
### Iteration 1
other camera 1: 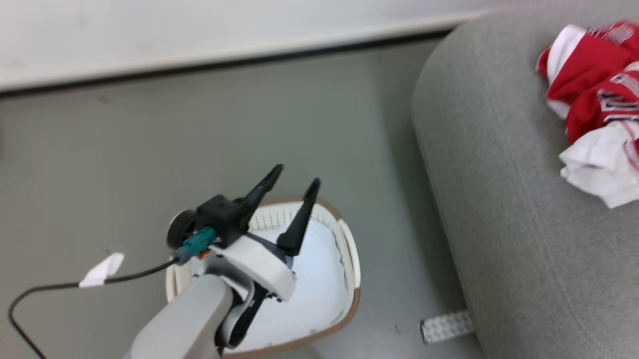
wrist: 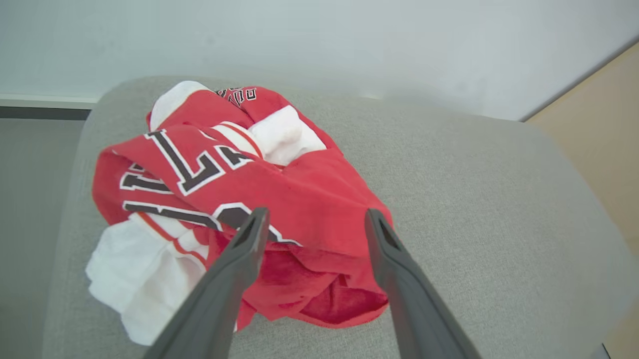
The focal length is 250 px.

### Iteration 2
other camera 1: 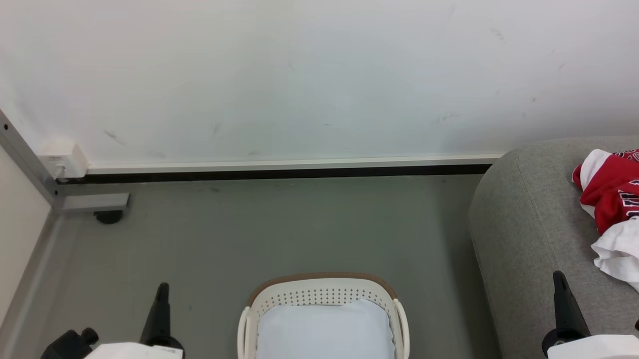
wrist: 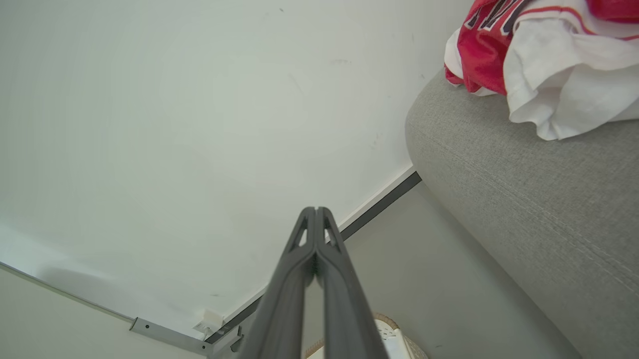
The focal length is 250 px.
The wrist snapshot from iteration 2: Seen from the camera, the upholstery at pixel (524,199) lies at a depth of 0.200 meters.
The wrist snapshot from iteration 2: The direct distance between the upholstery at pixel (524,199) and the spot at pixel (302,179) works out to 0.571 meters.
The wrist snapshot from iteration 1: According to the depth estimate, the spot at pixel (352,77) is 0.563 meters from the camera.
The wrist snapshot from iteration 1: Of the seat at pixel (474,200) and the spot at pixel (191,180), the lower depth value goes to the spot at pixel (191,180).
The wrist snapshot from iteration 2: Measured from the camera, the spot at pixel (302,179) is 0.722 meters away.
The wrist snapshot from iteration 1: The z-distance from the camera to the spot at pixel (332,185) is 0.147 meters.
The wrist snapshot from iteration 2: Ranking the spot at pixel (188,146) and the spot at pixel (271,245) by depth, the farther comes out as the spot at pixel (271,245).
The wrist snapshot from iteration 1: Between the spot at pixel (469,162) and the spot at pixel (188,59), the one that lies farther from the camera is the spot at pixel (188,59).
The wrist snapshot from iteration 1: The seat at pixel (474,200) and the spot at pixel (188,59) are 0.561 meters apart.
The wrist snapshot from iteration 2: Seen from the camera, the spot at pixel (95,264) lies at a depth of 0.822 meters.
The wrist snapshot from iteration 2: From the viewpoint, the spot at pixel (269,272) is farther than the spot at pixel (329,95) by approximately 0.305 meters.
